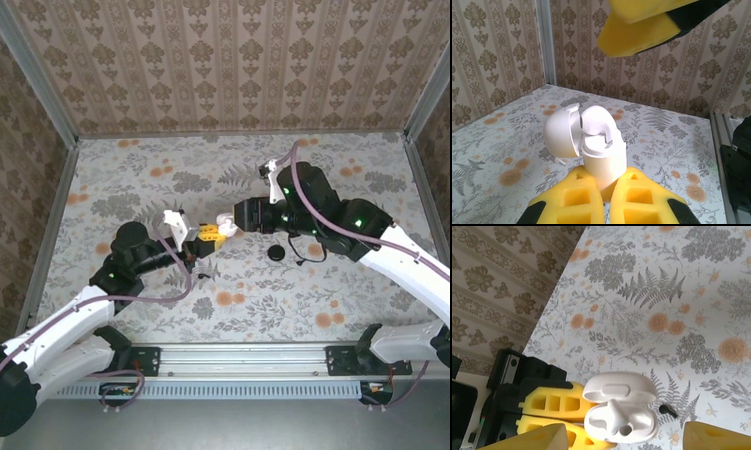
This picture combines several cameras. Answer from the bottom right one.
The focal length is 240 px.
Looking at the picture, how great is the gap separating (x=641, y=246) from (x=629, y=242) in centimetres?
4.3

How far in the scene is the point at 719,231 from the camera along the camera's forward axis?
0.457 m

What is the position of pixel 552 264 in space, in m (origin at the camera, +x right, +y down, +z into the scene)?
(-0.150, -0.227, 0.766)

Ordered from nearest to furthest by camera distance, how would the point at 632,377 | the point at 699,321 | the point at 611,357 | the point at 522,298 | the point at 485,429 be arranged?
the point at 632,377, the point at 485,429, the point at 699,321, the point at 611,357, the point at 522,298

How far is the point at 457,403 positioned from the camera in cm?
19.8

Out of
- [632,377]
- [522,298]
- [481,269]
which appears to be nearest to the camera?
[632,377]

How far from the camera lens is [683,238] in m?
0.501

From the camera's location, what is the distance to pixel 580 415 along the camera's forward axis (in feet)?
0.543

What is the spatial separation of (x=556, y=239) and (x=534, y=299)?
19.5 cm

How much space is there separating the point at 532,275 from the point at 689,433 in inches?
28.48

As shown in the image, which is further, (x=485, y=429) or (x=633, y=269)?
(x=633, y=269)

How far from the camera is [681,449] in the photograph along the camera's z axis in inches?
14.39

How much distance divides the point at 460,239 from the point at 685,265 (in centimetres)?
51.1

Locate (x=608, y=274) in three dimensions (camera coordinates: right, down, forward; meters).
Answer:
(0.019, -0.155, 0.596)

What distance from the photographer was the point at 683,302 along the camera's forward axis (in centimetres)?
45.0

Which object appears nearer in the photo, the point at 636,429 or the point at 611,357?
the point at 636,429

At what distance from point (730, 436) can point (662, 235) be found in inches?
21.41

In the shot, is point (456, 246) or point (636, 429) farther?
point (456, 246)

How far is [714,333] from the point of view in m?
0.396

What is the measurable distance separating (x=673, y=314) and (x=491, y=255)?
48.4cm

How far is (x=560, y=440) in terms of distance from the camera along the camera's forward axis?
87 millimetres

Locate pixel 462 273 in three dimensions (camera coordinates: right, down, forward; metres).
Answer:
(-0.332, -0.154, 0.610)

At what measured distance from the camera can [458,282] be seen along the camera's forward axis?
610 millimetres
